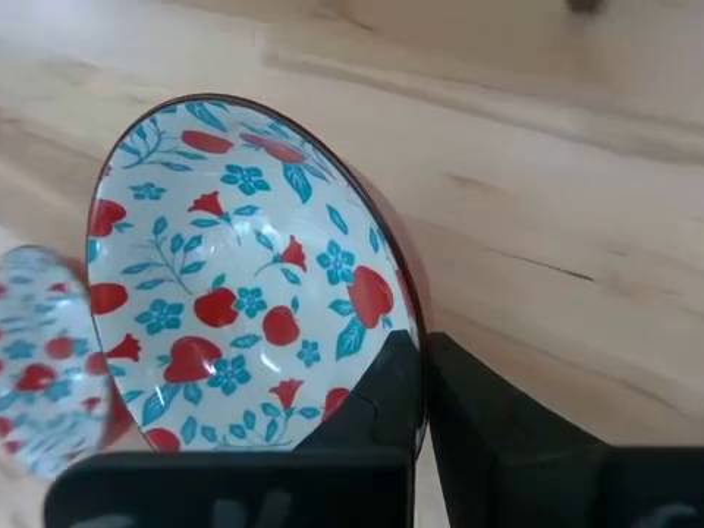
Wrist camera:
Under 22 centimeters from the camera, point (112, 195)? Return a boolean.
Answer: True
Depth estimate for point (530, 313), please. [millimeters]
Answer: 176 millimeters
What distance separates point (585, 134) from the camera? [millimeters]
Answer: 164 millimeters
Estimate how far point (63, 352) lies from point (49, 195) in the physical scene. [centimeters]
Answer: 10.8 centimeters
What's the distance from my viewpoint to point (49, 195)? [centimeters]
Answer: 32.8 centimeters
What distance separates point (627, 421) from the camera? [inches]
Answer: 6.4 inches
